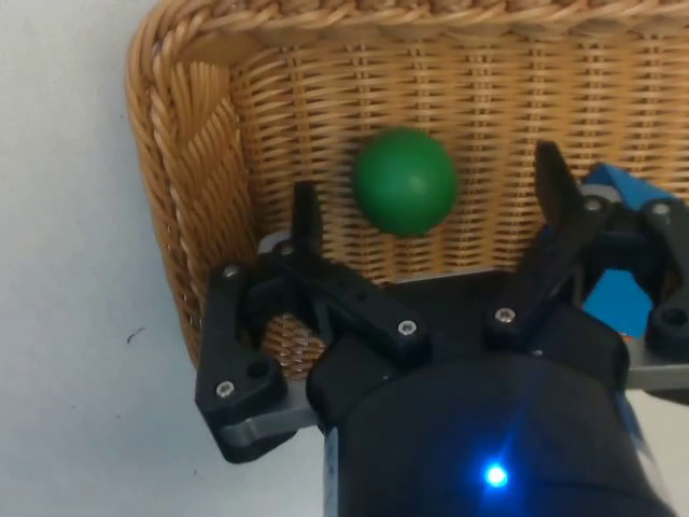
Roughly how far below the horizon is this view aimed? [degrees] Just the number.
54
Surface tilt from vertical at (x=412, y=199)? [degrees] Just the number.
83
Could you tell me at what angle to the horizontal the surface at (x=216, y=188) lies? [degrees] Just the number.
71
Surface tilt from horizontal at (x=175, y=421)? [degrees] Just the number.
0
